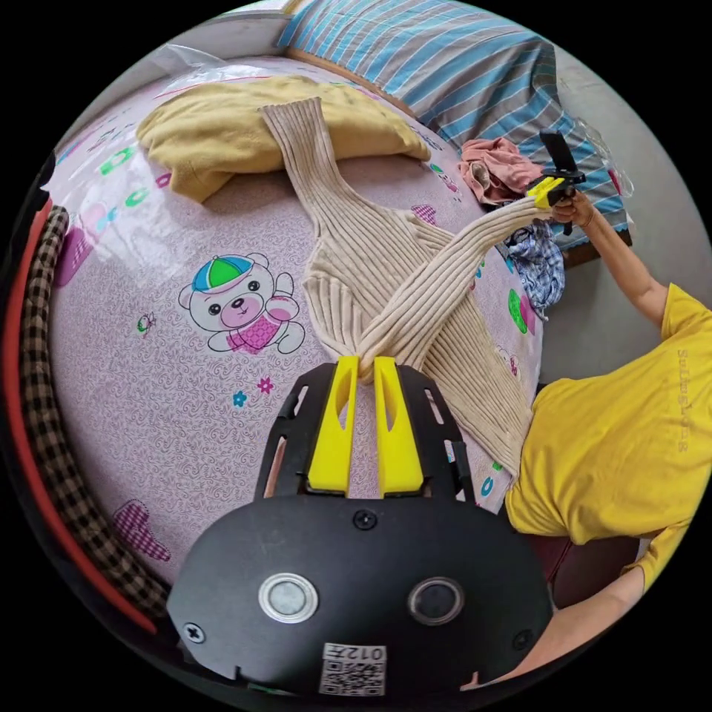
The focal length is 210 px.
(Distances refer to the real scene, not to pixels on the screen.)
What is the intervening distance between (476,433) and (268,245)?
447 millimetres

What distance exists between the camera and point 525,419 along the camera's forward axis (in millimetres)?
441

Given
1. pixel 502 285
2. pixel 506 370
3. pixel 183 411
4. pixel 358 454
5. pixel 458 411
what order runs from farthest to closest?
pixel 502 285 → pixel 506 370 → pixel 458 411 → pixel 358 454 → pixel 183 411

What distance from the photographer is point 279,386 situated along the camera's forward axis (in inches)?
8.34

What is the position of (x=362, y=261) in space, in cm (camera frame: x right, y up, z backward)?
(0.4, 13.8, -26.8)

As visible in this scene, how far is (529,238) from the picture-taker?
520 millimetres

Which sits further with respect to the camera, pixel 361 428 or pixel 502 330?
pixel 502 330

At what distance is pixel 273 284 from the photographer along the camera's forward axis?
0.22 meters

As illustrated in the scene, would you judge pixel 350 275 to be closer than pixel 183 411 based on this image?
No

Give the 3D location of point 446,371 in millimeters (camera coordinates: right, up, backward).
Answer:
(141, -15, -318)

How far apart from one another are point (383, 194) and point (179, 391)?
0.46 metres

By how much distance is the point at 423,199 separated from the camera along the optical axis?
0.39 metres

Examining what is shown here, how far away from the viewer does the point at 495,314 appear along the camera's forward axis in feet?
1.47

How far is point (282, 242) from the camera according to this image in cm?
23.3

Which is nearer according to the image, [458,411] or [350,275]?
[350,275]

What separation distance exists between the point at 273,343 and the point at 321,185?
245mm

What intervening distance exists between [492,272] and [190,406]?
0.70 meters

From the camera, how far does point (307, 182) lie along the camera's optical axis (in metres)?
0.23

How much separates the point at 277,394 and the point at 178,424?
114mm

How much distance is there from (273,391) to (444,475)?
18.9 centimetres

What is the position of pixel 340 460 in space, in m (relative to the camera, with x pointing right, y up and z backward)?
(-0.007, -0.035, -0.069)

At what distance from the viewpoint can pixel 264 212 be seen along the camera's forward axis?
225mm

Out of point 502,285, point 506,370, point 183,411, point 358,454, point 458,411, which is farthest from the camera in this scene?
point 502,285
